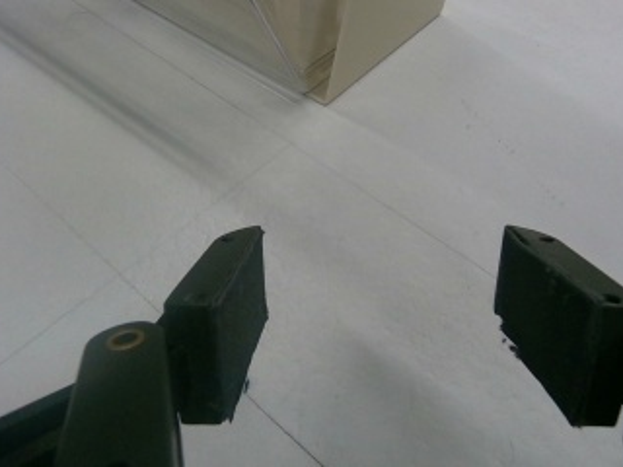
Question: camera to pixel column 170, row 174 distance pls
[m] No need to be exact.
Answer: Depth: 0.19 meters.

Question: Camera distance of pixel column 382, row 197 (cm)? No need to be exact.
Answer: It's 18 centimeters away.

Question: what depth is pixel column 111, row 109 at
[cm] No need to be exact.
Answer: Approximately 21 centimeters.

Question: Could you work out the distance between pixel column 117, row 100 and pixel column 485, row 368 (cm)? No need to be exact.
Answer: Close to 20 centimeters.

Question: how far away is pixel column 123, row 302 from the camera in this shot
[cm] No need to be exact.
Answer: Around 15 centimeters.

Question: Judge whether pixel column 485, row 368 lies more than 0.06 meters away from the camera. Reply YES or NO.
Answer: YES

